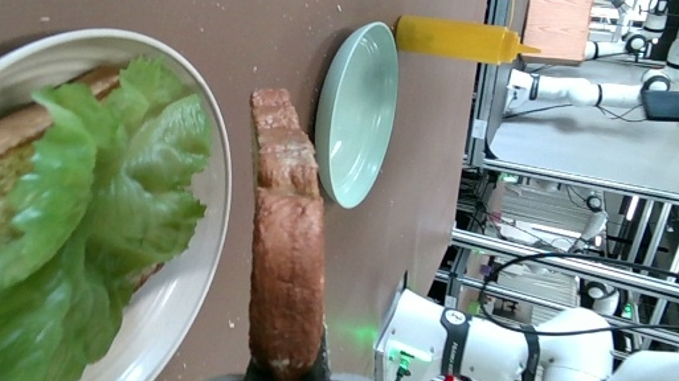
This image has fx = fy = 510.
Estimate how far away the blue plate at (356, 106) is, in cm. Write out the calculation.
Actual size ≈ 19.7 cm
Edges: (338, 202), (374, 22)
Size in the image = √((374 − 338)² + (202 − 22)²) = 184 px
Distance = focal length × actual size ÷ size in the image = 510 × 19.7 ÷ 184 = 54.6 cm
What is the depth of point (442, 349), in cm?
96.2
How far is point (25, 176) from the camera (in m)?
0.178
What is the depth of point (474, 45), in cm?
65.3
